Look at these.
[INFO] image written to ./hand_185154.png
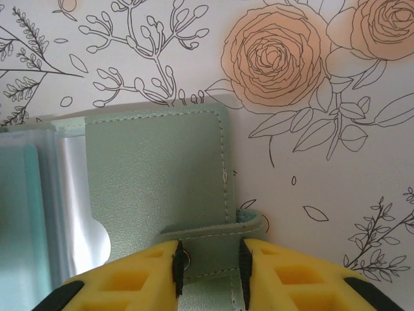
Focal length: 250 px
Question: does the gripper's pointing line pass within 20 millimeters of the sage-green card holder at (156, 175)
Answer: No.

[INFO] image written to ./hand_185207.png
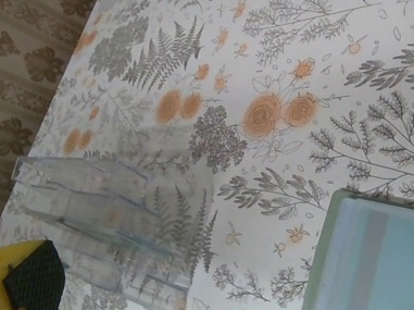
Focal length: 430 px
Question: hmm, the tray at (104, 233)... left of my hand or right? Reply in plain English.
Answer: Easy: left.

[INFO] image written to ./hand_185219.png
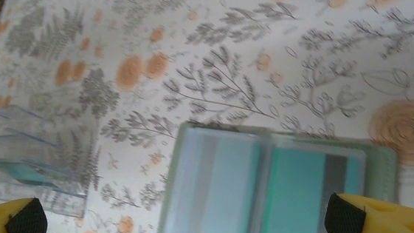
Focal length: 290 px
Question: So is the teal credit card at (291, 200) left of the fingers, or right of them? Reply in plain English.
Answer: It's right for the teal credit card at (291, 200).

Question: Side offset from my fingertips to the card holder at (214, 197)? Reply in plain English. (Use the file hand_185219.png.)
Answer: Maybe 23 millimeters to the right.

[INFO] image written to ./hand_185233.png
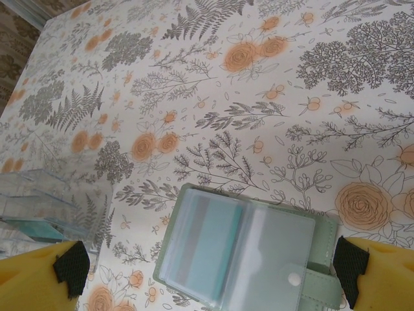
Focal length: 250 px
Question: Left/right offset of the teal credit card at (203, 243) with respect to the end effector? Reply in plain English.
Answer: Just about 5 millimeters to the left.

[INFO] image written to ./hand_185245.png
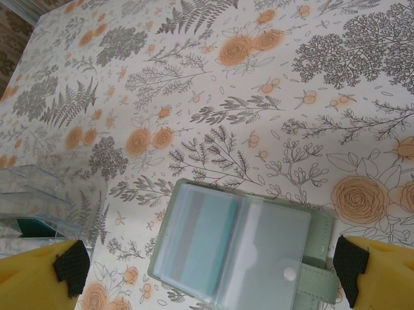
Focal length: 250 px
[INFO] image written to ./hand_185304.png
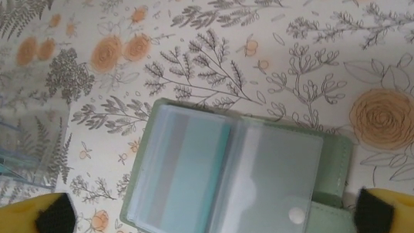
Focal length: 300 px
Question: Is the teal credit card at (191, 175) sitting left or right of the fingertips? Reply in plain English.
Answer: I'd say left.

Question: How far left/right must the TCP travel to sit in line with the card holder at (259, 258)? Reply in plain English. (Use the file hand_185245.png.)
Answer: My estimate is 42 millimeters to the right.

